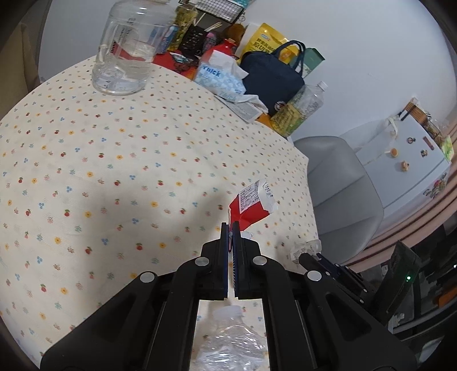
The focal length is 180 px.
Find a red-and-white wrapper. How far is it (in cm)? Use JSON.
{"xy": [254, 202], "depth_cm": 14.8}
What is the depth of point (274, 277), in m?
0.065
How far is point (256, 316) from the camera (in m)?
0.178
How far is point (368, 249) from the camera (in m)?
1.019
